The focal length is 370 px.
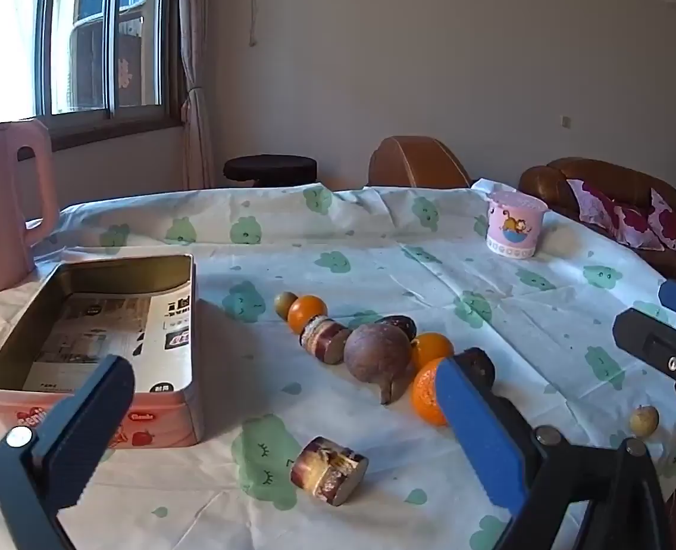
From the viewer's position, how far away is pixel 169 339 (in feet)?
0.930

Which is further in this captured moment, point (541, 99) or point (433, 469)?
point (541, 99)

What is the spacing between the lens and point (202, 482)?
17.3cm

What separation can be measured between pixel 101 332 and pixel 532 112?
2.994m

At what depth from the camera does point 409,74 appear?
2.281 metres

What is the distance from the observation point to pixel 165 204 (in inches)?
18.87

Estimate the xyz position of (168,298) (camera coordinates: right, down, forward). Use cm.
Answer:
(-16.9, 2.5, 33.8)

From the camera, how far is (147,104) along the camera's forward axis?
190.2 centimetres

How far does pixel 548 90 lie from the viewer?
224.3 cm

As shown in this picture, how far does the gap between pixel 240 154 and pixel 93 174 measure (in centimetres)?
133.4

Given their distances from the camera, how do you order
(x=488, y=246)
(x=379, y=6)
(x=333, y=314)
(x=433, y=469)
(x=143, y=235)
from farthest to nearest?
(x=379, y=6) → (x=488, y=246) → (x=143, y=235) → (x=333, y=314) → (x=433, y=469)

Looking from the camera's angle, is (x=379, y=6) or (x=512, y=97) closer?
(x=379, y=6)

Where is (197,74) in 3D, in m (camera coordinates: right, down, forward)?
(-0.892, -1.332, 2.013)

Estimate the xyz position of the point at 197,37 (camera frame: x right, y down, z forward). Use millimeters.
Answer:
(-867, -1548, 1872)

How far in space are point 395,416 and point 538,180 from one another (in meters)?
2.622

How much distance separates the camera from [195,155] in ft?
7.258

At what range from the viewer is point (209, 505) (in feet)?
0.525

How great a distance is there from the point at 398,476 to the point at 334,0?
2.772 m

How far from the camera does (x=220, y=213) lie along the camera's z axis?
1.620ft

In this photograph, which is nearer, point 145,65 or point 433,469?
point 433,469

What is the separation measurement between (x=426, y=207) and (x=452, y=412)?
0.511 meters

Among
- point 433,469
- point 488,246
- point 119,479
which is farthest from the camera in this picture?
point 488,246

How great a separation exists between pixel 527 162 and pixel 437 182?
1.636 m
